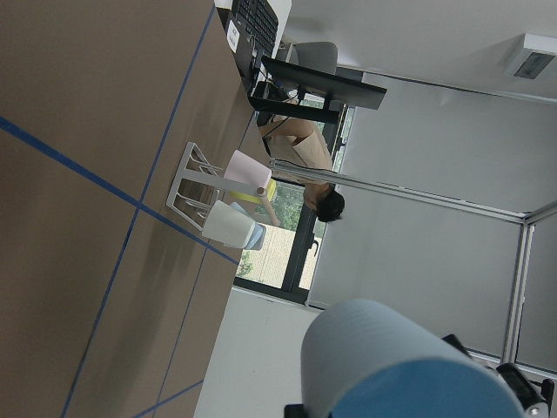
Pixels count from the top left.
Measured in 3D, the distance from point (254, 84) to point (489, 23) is 1.64 m.
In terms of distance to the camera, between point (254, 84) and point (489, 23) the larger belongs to point (489, 23).
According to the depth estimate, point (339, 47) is 2.78 m from the camera.
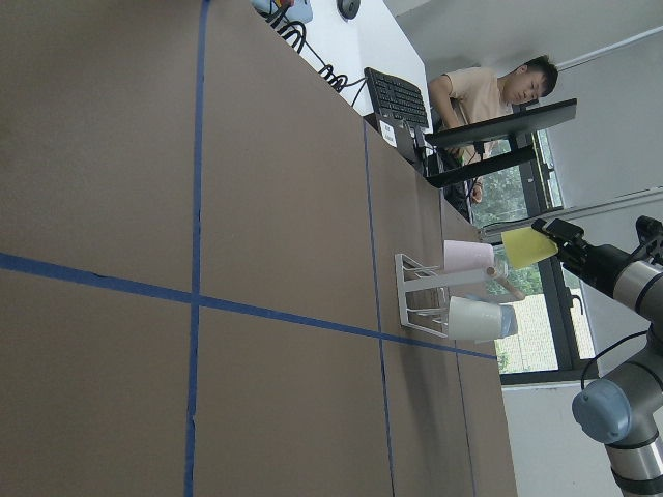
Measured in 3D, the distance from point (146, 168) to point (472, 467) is 0.93 m.
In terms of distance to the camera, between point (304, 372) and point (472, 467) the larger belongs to point (472, 467).
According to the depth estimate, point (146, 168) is 0.42 m from the camera.
